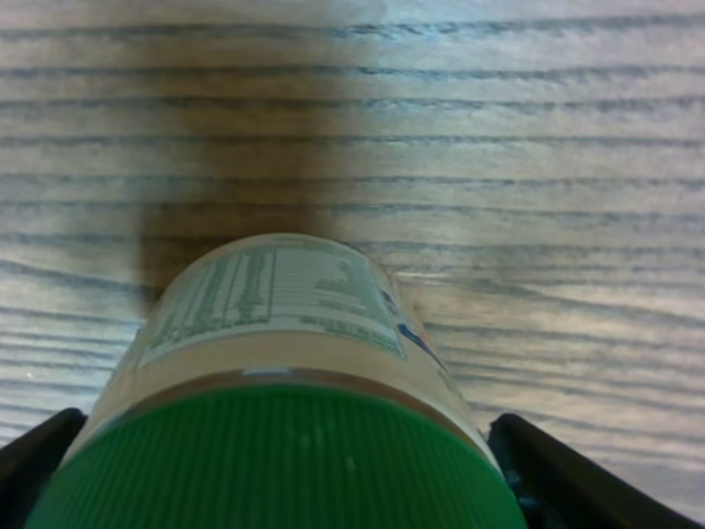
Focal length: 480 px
farthest of the surface at (x=699, y=363) and the surface at (x=282, y=304) = The surface at (x=699, y=363).
the surface at (x=103, y=293) camera range = 110 millimeters.
dist the surface at (x=291, y=188) to the surface at (x=598, y=135) = 70 millimeters.
estimated 3D distance, the surface at (x=147, y=74) to the surface at (x=699, y=363) = 158 millimeters.
the surface at (x=676, y=21) z distance from camera = 106 millimeters.
